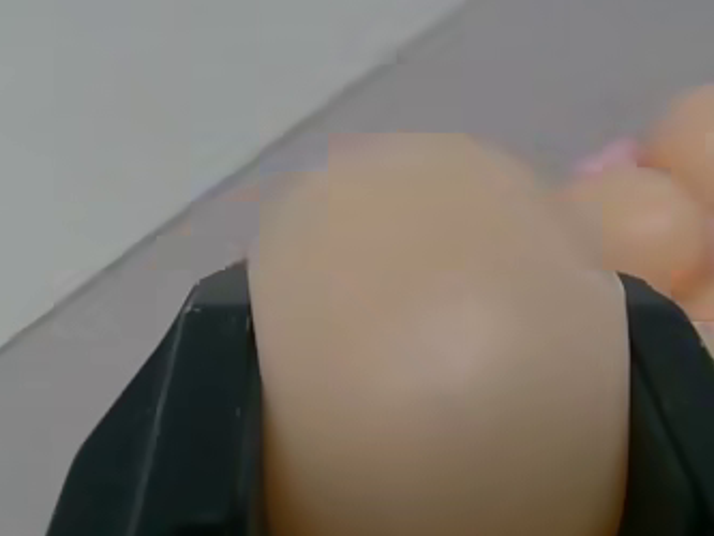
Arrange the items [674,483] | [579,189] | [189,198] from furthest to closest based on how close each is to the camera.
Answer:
[189,198] > [579,189] > [674,483]

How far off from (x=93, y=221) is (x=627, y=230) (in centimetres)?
14.1

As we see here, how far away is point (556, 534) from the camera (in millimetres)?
69

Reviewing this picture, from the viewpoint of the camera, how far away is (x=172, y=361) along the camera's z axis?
72 mm

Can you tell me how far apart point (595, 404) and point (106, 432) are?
39 millimetres

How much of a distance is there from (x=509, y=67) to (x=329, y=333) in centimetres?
25.1

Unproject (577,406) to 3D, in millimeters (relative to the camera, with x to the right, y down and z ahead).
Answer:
(17, 11, 67)

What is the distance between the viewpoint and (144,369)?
71 millimetres

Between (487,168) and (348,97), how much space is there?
0.683ft

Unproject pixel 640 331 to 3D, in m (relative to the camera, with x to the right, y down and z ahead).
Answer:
(0.025, 0.006, 0.076)

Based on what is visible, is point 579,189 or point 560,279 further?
point 579,189

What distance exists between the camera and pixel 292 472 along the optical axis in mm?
69

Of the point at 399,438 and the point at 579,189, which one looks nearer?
the point at 399,438

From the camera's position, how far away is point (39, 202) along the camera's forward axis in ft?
0.776

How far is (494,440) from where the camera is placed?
0.214 feet

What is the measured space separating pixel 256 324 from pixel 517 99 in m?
0.230

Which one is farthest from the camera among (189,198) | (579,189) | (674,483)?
(189,198)

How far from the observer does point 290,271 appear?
0.242ft

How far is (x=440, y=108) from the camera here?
0.920 feet

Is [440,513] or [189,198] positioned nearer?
[440,513]

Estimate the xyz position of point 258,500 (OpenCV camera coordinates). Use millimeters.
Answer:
(-8, 18, 67)

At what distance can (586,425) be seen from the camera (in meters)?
0.068
